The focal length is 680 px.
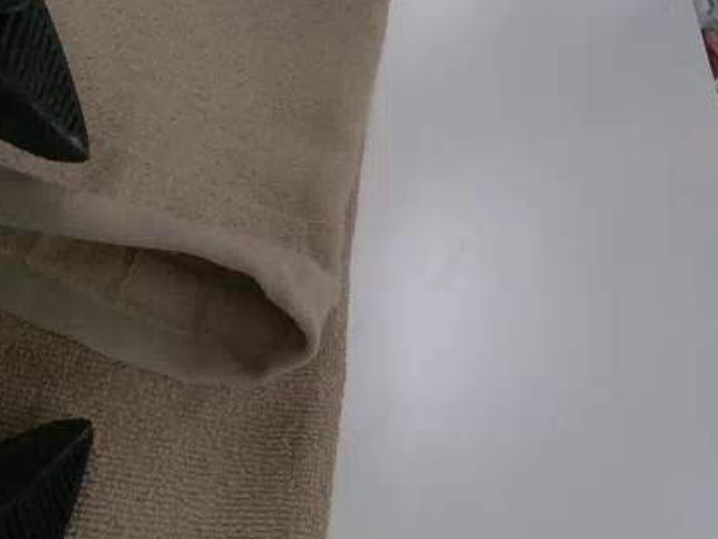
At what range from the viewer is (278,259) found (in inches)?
9.41

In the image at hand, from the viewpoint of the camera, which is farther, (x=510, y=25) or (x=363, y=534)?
(x=510, y=25)

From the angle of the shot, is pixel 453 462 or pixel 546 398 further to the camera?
pixel 546 398

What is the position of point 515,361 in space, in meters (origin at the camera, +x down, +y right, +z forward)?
(0.044, 0.074, 0.324)

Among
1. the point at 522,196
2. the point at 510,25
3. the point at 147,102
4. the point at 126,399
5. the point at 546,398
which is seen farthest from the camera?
the point at 510,25

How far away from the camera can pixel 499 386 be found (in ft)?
1.019

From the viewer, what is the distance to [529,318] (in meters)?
0.343

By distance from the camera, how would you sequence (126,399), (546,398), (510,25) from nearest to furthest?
(126,399)
(546,398)
(510,25)

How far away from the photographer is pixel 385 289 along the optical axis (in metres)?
0.298

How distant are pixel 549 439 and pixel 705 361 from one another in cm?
16.4

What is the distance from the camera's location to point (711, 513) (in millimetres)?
358

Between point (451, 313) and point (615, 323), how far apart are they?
0.124 meters

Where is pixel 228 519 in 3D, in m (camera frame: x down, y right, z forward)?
(0.071, -0.037, 0.188)

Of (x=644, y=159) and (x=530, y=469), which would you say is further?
(x=644, y=159)

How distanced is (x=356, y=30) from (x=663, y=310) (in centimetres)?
25.1

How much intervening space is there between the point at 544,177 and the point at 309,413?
0.241 m

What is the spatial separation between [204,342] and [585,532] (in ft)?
0.662

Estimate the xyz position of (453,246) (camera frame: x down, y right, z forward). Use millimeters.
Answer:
(-11, 46, 334)

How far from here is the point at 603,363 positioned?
0.362 m

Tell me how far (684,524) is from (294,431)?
23.6 cm

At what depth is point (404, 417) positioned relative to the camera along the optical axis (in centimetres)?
27.2

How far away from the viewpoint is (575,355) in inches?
13.83

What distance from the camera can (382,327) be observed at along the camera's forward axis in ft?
0.941
